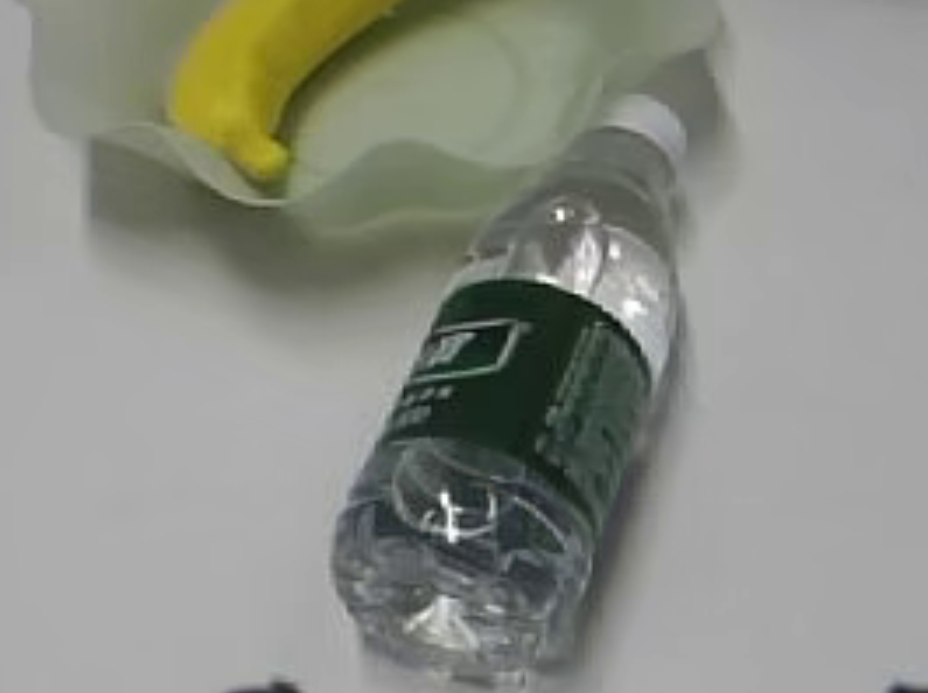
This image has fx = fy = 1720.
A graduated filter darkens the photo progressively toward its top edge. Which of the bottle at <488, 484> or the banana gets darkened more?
the banana
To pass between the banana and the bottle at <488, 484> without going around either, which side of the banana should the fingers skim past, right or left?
right
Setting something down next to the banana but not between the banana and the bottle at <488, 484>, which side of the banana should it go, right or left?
left
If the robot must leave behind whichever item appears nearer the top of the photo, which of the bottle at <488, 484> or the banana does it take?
the bottle
